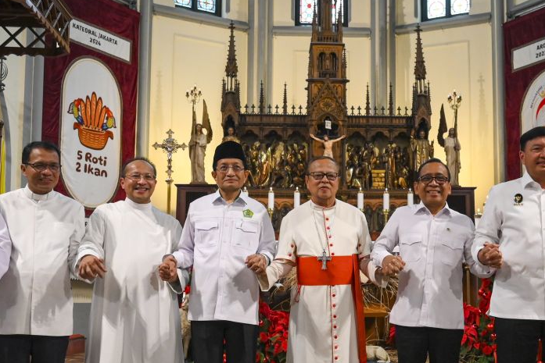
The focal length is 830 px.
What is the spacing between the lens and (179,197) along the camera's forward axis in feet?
38.3

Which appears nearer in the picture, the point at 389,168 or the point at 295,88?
the point at 389,168

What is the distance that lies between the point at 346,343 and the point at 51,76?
8.88 metres

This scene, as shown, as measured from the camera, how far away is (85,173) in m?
12.8

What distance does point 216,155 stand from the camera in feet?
15.5

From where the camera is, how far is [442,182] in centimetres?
446

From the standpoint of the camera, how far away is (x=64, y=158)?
12428mm

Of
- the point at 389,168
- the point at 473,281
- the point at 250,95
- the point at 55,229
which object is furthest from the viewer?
the point at 250,95

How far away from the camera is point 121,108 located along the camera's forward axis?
13616 mm

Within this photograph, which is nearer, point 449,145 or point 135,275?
point 135,275

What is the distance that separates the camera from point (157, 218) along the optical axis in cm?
462

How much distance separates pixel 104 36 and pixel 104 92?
0.90 metres

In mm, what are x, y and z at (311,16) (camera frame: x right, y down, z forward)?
(723, -3049, 15230)

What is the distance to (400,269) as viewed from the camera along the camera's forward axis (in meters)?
4.23

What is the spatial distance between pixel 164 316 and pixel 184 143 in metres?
9.78

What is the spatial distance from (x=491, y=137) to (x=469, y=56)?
59.5 inches

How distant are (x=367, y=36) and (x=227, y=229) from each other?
1102 centimetres

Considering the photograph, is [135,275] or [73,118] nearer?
[135,275]

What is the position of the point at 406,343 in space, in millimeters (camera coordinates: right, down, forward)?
(712, 867, 4353)

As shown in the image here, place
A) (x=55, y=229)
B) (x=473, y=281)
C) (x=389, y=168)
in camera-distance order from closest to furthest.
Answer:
(x=55, y=229)
(x=473, y=281)
(x=389, y=168)

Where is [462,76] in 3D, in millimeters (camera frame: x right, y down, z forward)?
(3328, -1839, 14292)

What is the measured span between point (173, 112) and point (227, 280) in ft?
33.1

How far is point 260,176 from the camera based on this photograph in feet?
40.3
